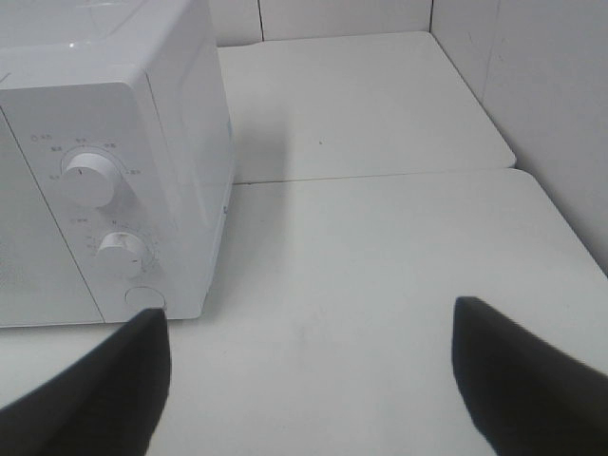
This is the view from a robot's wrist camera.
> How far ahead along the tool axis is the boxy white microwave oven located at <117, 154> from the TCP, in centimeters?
about 23.4 centimeters
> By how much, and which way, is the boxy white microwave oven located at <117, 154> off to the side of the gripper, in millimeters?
left by 128 millimeters
